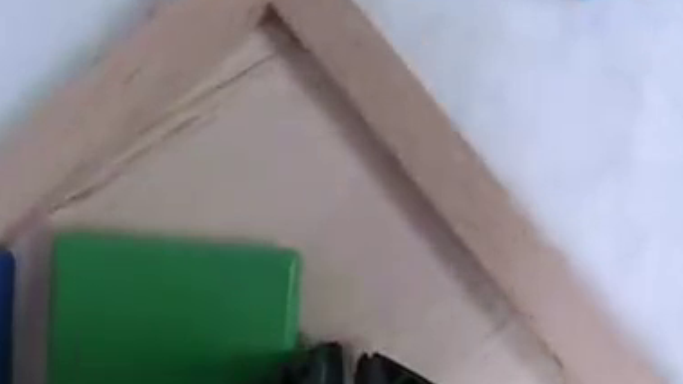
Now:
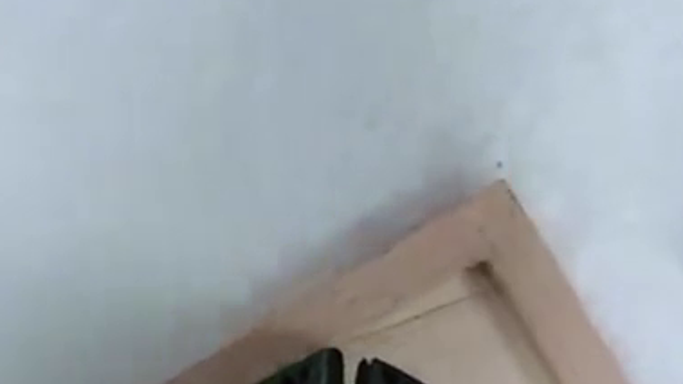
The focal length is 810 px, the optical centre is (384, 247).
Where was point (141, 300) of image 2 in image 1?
out of view
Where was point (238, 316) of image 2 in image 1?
[19, 125]
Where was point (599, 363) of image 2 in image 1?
[427, 118]
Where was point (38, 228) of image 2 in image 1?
out of view
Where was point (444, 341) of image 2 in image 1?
[254, 121]
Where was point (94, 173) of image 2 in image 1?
out of view
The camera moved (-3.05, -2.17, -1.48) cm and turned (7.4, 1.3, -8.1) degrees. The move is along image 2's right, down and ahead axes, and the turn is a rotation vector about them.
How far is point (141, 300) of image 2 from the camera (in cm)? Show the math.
In image 1: out of view, so can't triangulate
Depth by eye ≈ 13.6 cm
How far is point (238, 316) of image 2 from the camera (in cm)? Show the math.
In image 1: (19, 125)
Lens distortion: small
Corrected for the turn = (19, 125) rotated by (-7.4, -1.3, 8.1) degrees = (16, 178)
Shift in x = 16 - 238 = -222 px
Pixels from centre = 16 - 384 = -368 px
Depth = (focal length × move right - pixels from centre × move ahead) / shift = (810 × (-3.05) - (-368) × (-1.48)) / (-222) = (-2470.5 - 544.64) / (-222) = -3015.14 / (-222) = 13.6 cm
